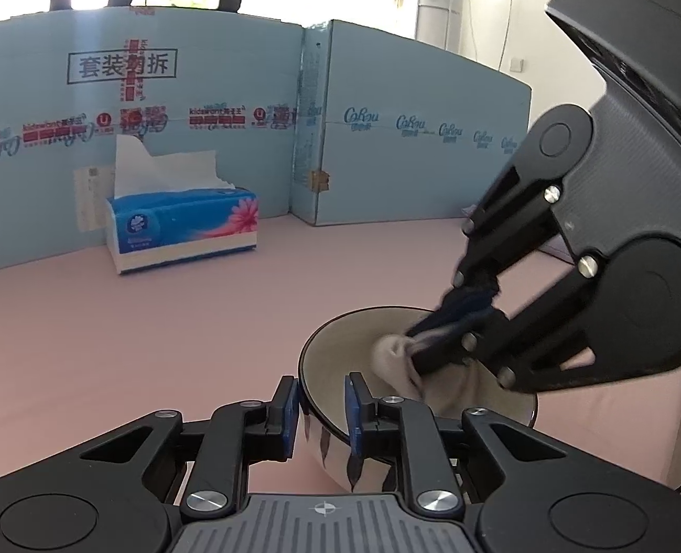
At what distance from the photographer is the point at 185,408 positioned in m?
0.203

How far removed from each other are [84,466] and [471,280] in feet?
0.576

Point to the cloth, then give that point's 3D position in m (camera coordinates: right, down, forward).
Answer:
(393, 357), at (0.027, 0.040, 0.192)

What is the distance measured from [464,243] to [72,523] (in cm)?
56.0

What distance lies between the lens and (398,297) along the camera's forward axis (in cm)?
36.6

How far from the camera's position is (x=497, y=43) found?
6.599 feet

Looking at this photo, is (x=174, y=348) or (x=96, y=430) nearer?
(x=96, y=430)

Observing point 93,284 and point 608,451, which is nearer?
point 608,451

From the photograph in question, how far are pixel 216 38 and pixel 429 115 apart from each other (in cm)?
33.0

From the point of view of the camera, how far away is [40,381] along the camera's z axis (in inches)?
7.59

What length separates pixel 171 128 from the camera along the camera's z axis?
41.3 cm

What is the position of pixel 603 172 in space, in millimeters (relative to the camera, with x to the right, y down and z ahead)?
(106, -43, 127)

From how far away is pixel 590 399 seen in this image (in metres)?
0.245

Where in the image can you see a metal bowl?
(325, 446)

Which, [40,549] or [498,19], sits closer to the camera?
[40,549]

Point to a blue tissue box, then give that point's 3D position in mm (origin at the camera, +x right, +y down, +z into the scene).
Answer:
(181,229), at (-156, -47, 362)

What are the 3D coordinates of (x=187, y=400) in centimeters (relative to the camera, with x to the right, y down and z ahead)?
(-8.9, 7.2, 20.9)

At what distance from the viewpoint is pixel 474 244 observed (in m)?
0.191

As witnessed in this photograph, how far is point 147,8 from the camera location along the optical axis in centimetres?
33.0

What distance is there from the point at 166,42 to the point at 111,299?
301 mm
